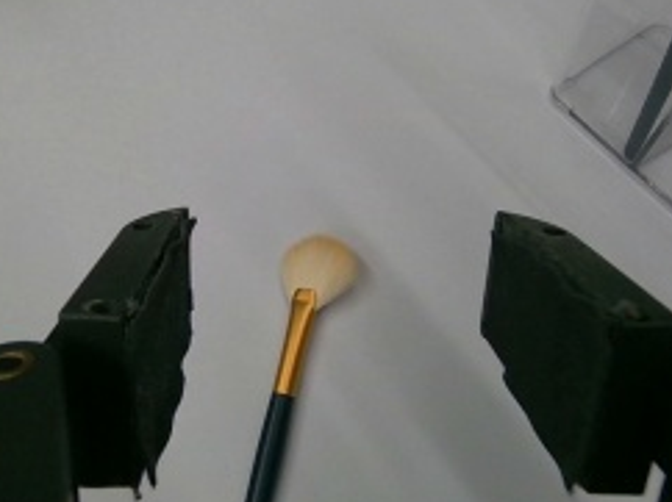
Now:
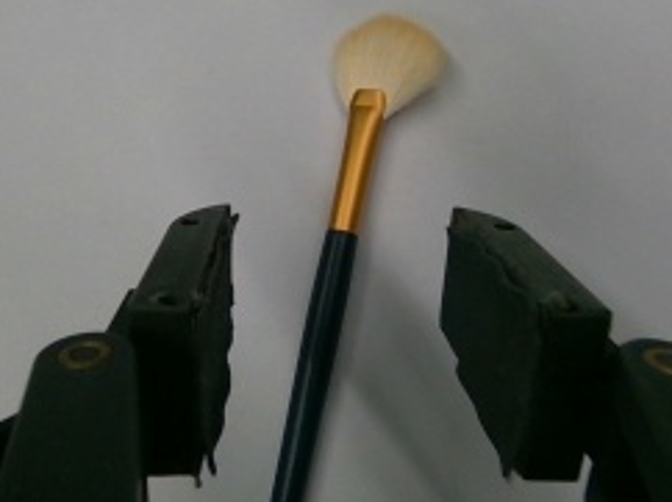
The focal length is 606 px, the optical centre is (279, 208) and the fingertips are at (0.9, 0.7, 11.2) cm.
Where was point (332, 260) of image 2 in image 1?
[275, 417]
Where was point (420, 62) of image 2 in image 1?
[342, 268]
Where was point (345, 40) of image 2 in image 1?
[290, 251]
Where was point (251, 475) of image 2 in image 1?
out of view
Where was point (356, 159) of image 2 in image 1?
[295, 340]
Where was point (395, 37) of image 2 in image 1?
[325, 250]
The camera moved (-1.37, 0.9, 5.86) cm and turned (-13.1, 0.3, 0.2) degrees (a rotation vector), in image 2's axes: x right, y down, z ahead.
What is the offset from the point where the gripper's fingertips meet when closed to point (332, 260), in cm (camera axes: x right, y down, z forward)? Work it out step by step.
In image 1: (275, 417)
Lens distortion: small
Corrected for the turn = (275, 417) rotated by (13.1, -0.3, -0.2) degrees = (273, 271)
Disparity in x = 273 − 332 = -59 px
Pixels from centre = 273 − 279 = -6 px
Depth = (focal length × move right − pixels from centre × move ahead) ÷ disparity = (606 × (-1.37) − (-6) × 5.86) ÷ (-59) = (-830.22 − (-35.16)) ÷ (-59) = -795.06 ÷ (-59) = 13.5 cm
Right of the camera = (x − centre x) × depth ÷ focal length = (332 − 279) × 13.5 ÷ 606 = 1.2 cm
Down from the camera = (y − centre y) × depth ÷ focal length = (260 − 208) × 13.5 ÷ 606 = 1.2 cm
From the fingertips = (right, down, depth) − fingertips = (1.2, 1.2, 13.5) − (0.9, 0.7, 11.2) = (0.3, 0.5, 2.3) cm
If I closed now, would that point be between the fingertips? no
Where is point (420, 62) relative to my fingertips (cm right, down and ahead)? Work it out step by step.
In image 1: (342, 268)
Lens distortion: small
Corrected for the turn = (342, 268) rotated by (13.1, -0.3, -0.2) degrees = (339, 129)
Disparity in x = 339 − 420 = -81 px
Pixels from centre = 339 − 279 = 60 px
Depth = (focal length × move right − pixels from centre × move ahead) ÷ disparity = (606 × (-1.37) − 60 × 5.86) ÷ (-81) = (-830.22 − 351.6) ÷ (-81) = -1181.82 ÷ (-81) = 14.6 cm
Right of the camera = (x − centre x) × depth ÷ focal length = (420 − 279) × 14.6 ÷ 606 = 3.4 cm
Down from the camera = (y − centre y) × depth ÷ focal length = (62 − 208) × 14.6 ÷ 606 = -3.5 cm
From the fingertips = (right, down, depth) − fingertips = (3.4, -3.5, 14.6) − (0.9, 0.7, 11.2) = (2.5, -4.2, 3.4) cm
If I closed now, would that point be between the fingertips? no
